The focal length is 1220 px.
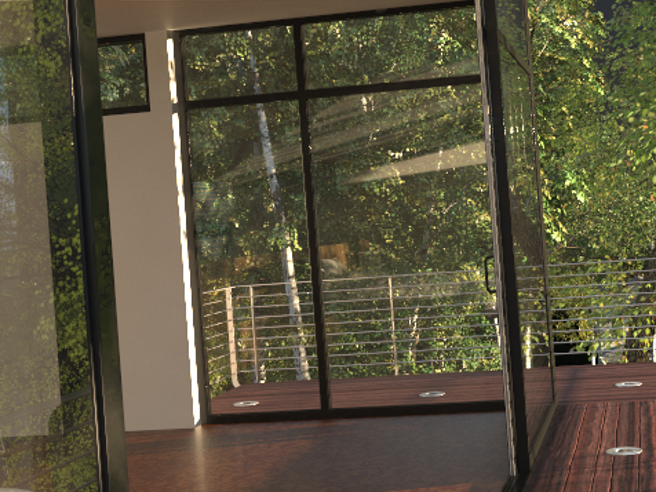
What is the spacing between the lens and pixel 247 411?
25.3ft

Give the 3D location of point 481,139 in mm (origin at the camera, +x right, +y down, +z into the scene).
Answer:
(928, -641, 7292)

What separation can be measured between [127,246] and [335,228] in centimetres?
132

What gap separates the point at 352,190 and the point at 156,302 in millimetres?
1411

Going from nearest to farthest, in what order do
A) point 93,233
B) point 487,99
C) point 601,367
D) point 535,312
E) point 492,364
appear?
point 93,233 → point 487,99 → point 535,312 → point 492,364 → point 601,367

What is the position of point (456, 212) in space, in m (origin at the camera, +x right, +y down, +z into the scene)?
(0.78, -0.20, 7.35)

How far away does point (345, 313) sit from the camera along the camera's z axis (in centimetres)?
754

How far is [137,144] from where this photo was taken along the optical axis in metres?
7.73

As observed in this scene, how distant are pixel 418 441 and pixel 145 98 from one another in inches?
112

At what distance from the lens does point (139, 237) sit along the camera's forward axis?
7.75 metres

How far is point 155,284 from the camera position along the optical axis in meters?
7.73

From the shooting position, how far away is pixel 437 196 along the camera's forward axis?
7374mm

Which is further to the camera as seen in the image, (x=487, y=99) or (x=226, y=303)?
(x=226, y=303)

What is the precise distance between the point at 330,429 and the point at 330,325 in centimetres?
69

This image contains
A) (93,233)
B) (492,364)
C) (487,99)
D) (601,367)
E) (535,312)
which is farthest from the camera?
(601,367)

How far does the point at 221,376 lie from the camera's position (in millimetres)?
7757

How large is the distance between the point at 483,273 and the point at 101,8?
2.80 m

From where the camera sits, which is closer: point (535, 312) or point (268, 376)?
point (535, 312)

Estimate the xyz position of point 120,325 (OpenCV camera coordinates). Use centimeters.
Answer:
(-129, 50, 780)

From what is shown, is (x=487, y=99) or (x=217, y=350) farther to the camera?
(x=217, y=350)

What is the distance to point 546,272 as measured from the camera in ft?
23.5

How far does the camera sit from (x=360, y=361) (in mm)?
7530

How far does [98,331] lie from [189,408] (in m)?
6.46
